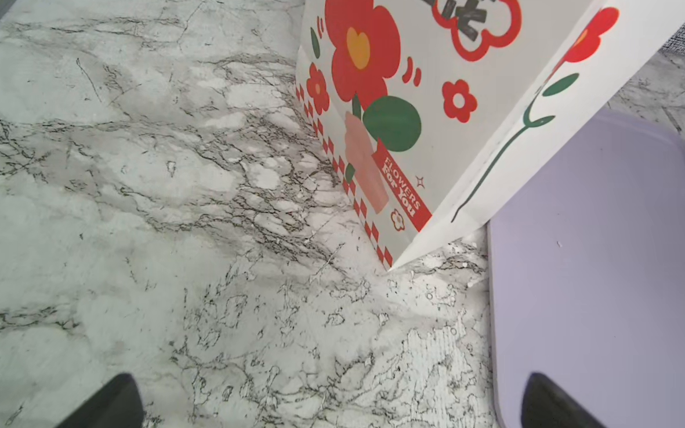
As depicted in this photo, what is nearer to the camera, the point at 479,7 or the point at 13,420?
the point at 479,7

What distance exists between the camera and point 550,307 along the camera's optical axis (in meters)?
0.36

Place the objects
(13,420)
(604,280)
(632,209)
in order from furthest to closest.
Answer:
(632,209) → (604,280) → (13,420)

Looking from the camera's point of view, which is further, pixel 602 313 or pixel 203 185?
pixel 602 313

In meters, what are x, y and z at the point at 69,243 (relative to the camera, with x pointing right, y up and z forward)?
(-0.208, -0.021, 0.290)

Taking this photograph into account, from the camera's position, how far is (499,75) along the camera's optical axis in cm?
17.9

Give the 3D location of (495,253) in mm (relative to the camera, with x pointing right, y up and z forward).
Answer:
(140, -32, 369)

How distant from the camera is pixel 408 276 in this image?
0.34 meters

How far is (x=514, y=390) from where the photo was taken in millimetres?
316

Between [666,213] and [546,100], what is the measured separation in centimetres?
33.6

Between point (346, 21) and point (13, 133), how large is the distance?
297 millimetres

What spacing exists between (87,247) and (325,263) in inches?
7.29

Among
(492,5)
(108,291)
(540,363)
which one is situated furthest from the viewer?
(540,363)

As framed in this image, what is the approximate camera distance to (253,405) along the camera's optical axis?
0.898ft

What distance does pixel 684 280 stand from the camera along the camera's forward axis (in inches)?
15.82

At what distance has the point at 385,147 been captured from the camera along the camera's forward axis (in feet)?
0.91

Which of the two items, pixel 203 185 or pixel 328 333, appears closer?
pixel 328 333

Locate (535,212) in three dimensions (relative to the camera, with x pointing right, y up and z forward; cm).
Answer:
(19.3, 0.3, 40.2)

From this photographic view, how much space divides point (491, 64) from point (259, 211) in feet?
0.72

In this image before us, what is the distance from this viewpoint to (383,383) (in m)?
0.30

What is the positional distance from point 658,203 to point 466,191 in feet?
1.03

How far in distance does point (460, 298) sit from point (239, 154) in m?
0.23

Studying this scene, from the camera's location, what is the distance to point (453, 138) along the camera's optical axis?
0.22 metres
